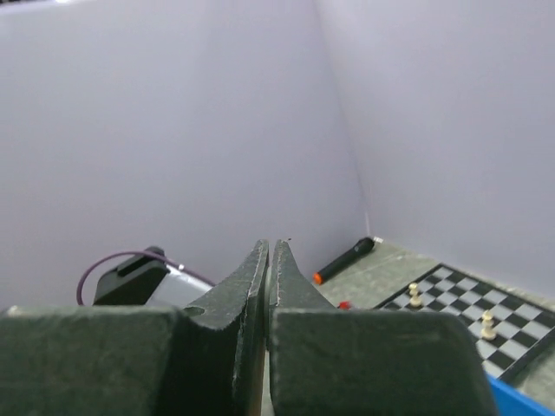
Input: please estimate depth for the spot at 114,178
(a) 77.6 cm
(b) 50.0 cm
(c) 120.5 cm
(d) 186.9 cm
Output: a
Input: What's the camera's distance to the spot at 267,165?
(a) 51.4 cm
(b) 96.8 cm
(c) 27.3 cm
Output: b
Input: Tell me the distance between the camera and the spot at 381,166.
(a) 68.6 cm
(b) 45.7 cm
(c) 102.9 cm
(d) 30.5 cm
Output: c
Input: How far would I have to move to get from the spot at 337,101 to the spot at 131,24 in a straight line?
(a) 6.0 cm
(b) 59.8 cm
(c) 12.9 cm
(d) 27.8 cm
Output: b
Input: what's the real distance the spot at 114,178 to the spot at 381,166
(a) 47.9 cm
(b) 73.2 cm
Output: b
